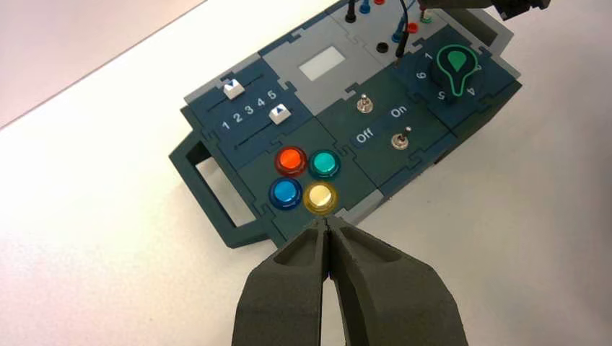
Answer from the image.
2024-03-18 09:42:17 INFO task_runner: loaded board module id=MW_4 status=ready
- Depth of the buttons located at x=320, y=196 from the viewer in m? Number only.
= 0.290
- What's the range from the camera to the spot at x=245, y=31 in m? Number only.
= 0.475
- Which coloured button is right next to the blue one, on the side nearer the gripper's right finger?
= The yellow button is next to the blue one.
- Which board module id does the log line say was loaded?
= MW_4
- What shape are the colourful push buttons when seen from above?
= Round
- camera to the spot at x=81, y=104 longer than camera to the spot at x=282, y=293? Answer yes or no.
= yes
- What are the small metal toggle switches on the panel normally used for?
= Turning something on or off
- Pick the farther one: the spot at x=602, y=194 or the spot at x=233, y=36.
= spot at x=233, y=36
